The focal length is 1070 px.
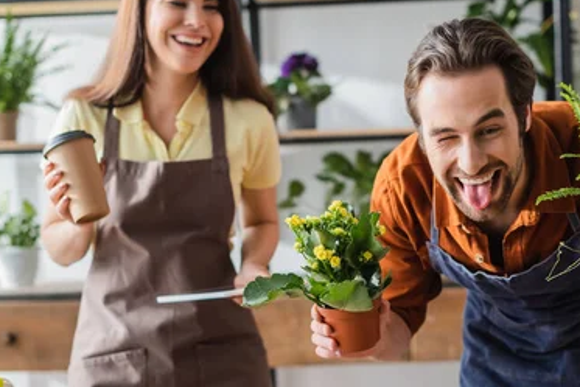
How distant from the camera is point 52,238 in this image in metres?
2.42

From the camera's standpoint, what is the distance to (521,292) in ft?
6.52

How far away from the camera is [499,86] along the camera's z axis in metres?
1.78

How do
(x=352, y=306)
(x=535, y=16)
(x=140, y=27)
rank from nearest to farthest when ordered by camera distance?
(x=352, y=306) < (x=140, y=27) < (x=535, y=16)

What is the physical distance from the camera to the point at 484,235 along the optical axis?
77.4 inches

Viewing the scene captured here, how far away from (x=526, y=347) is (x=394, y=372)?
5.67 feet

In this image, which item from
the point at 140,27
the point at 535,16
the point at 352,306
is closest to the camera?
the point at 352,306

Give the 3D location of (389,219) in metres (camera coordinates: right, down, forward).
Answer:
(0.19, 0.05, 2.07)

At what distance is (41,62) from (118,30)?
1211 mm

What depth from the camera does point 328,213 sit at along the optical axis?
5.32 feet

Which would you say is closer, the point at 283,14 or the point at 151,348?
the point at 151,348

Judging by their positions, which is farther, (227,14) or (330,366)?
(330,366)

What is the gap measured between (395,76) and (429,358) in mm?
1019

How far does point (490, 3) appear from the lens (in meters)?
3.62

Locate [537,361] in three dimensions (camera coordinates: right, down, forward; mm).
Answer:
(486, 330, 2068)

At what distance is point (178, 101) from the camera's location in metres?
2.47

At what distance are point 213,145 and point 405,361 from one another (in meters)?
1.19

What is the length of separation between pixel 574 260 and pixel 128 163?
1.03 m

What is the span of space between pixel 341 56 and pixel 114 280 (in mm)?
1561

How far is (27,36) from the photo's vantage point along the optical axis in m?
3.50

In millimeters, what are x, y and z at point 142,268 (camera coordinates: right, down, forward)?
(-328, 166, 2392)

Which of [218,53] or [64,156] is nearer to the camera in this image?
[64,156]

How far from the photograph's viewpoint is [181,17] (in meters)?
2.37
